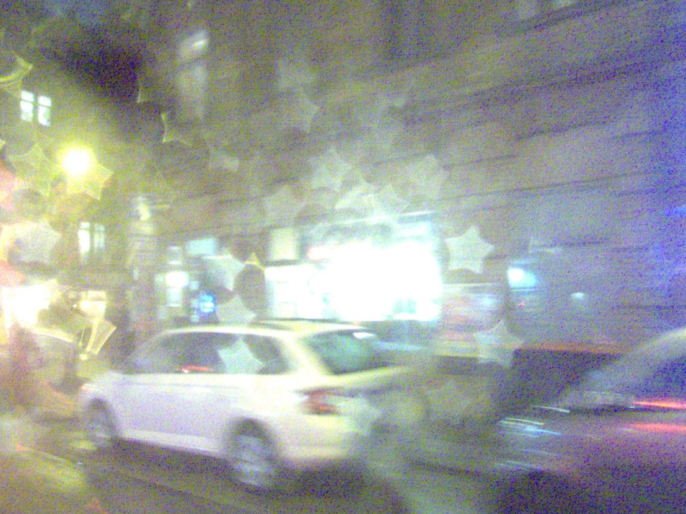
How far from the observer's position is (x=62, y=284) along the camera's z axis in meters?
34.8

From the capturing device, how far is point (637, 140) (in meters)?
8.12

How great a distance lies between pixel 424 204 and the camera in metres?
9.78

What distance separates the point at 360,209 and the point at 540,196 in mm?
2890

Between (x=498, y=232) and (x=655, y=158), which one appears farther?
(x=498, y=232)

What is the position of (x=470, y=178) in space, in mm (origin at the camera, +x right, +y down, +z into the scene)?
(1825, -1094, 9323)

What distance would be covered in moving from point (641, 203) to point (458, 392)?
3351mm

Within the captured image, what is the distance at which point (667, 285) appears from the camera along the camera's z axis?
7.66m

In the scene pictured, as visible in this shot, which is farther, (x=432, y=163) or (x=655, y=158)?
(x=432, y=163)

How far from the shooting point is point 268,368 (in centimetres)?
536

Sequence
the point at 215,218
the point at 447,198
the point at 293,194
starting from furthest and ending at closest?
the point at 215,218 > the point at 293,194 > the point at 447,198

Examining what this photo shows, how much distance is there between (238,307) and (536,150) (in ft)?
19.6

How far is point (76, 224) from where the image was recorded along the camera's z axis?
107 feet

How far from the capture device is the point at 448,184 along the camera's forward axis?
9.61 metres

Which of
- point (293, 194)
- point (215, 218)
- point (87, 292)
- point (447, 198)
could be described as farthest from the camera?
point (87, 292)

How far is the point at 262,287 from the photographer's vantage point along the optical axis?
11.6 m

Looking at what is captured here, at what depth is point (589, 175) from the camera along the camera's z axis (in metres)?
8.43

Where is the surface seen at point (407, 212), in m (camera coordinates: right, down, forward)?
(1.00, -0.67, 10.05)

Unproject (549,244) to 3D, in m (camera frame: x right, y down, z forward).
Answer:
(2.74, -0.15, 8.66)

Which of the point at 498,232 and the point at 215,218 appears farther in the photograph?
the point at 215,218

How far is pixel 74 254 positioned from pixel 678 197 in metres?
34.4

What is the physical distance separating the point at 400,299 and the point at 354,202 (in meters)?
5.44

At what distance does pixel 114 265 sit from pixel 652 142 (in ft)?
114
